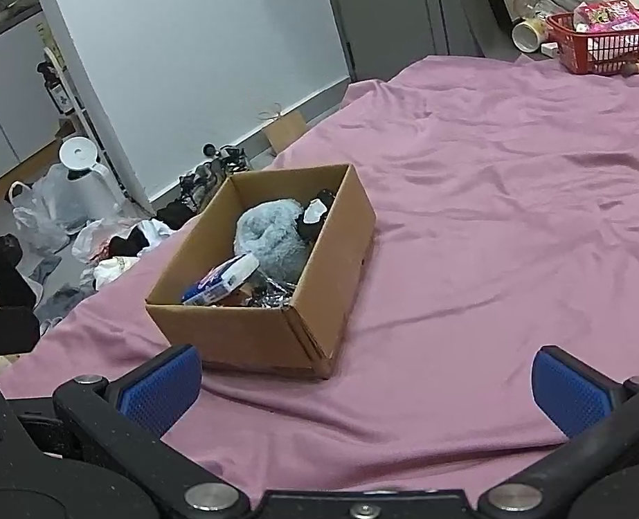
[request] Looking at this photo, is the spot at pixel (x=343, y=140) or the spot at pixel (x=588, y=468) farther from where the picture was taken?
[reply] The spot at pixel (x=343, y=140).
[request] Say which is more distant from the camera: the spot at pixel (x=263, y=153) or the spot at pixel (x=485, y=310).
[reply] The spot at pixel (x=263, y=153).
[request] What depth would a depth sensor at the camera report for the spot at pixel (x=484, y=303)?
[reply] Around 0.426 m.
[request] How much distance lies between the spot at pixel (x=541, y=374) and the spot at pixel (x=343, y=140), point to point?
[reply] Around 0.631 m.
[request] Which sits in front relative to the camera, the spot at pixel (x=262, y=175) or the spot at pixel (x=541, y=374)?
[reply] The spot at pixel (x=541, y=374).
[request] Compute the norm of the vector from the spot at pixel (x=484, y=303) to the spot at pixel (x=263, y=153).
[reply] Around 1.394 m.
